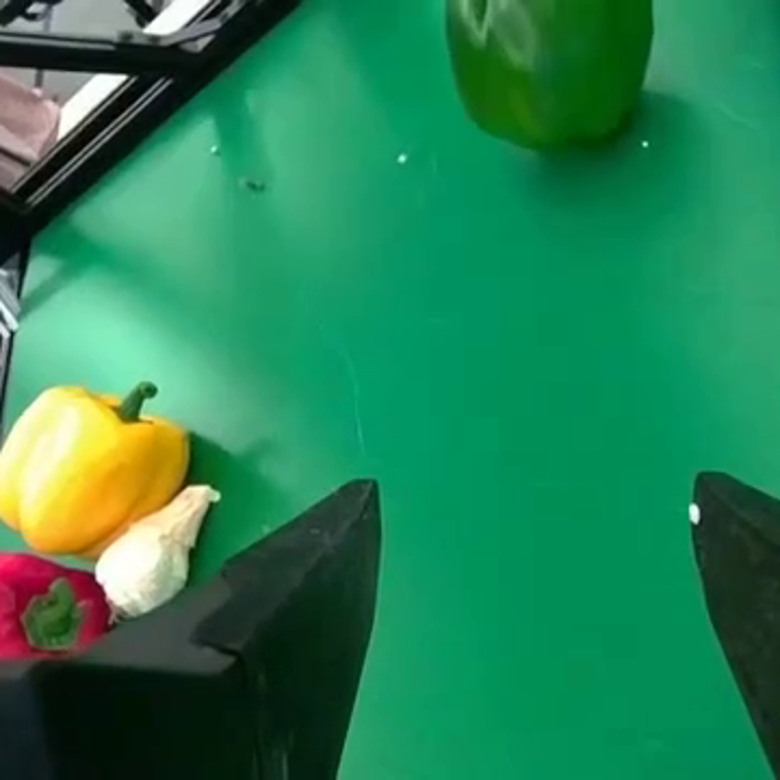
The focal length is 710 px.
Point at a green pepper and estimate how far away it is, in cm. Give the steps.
Position in the image: (547, 55)
Edge pixels: (456, 74), (644, 74)
Span in pixels = 644 − 456 = 188 px
Real span ≈ 7.7 cm
Distance from the camera = focal length × real span ÷ span in pixels = 710 × 7.7 ÷ 188 = 29.1 cm
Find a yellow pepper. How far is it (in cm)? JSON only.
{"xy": [89, 469], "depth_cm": 32.0}
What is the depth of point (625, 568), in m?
0.23
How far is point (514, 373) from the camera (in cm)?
28.1
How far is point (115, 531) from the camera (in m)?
0.33
